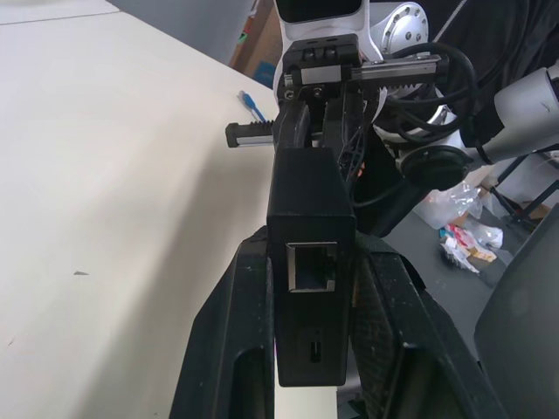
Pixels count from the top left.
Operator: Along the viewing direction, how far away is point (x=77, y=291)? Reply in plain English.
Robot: Looks like 18.1 centimeters.
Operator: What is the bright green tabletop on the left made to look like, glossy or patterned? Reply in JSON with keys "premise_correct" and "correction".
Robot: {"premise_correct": false, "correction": "The tabletop is white or off-white and plain, not bright green."}
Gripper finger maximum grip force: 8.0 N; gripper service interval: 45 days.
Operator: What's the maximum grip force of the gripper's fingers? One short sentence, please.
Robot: The gripper fingers' maximum grip force is 8.0 N.
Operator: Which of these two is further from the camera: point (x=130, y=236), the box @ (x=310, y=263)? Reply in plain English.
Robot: Point (x=130, y=236).
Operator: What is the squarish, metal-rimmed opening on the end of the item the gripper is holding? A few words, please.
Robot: An Ethernet-style network port
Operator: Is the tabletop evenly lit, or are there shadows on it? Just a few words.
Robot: Bright, with soft shadows
